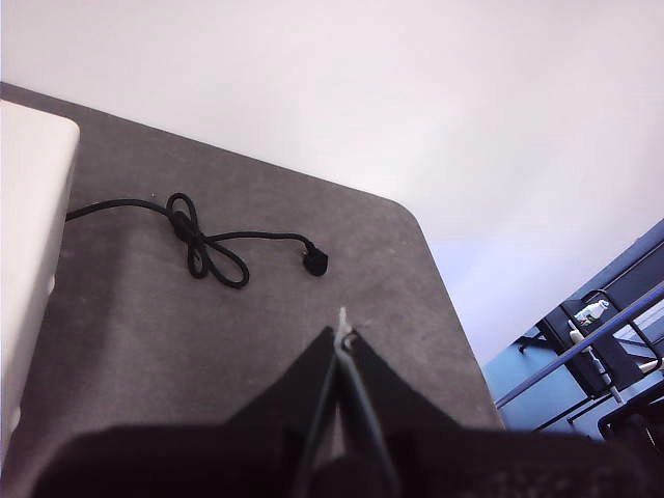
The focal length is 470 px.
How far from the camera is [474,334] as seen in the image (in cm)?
140.2

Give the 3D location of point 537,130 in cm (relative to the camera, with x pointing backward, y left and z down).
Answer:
(-84.3, -35.4, -21.1)

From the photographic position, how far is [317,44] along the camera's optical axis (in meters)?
0.658

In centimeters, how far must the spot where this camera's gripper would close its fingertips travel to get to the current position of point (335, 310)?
50.5

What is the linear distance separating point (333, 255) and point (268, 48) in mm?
308

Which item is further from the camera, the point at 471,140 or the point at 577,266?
the point at 577,266

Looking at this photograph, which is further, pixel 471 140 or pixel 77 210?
pixel 471 140

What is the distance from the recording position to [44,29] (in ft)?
1.896

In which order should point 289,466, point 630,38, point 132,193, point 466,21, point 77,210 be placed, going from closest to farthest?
point 289,466 < point 77,210 < point 132,193 < point 466,21 < point 630,38

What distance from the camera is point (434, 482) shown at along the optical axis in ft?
0.172

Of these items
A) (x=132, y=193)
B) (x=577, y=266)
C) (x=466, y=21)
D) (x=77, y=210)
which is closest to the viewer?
(x=77, y=210)

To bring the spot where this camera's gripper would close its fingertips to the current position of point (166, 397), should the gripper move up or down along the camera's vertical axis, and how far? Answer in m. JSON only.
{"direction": "down", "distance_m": 0.117}

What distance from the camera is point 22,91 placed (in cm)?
62.1

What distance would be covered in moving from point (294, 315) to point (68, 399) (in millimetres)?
261

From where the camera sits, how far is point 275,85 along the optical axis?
0.694 meters

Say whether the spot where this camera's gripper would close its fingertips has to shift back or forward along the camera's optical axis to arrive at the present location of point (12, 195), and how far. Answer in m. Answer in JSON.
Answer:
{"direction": "forward", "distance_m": 0.136}

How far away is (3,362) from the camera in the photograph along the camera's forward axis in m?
0.213

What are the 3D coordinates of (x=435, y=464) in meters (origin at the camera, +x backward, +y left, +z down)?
(-0.052, -0.011, 0.024)

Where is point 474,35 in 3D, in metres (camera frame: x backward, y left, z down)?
(-0.688, -0.196, -0.310)

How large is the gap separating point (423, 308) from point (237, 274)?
1.003 feet

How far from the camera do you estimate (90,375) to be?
0.425m

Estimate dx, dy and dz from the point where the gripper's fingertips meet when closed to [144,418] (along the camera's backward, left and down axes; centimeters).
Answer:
(-28.9, 17.6, 12.8)

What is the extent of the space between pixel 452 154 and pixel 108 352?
64.9 cm

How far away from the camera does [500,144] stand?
85.6 centimetres

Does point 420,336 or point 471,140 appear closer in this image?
point 420,336

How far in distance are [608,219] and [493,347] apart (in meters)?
0.580

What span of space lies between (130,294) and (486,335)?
3.800 ft
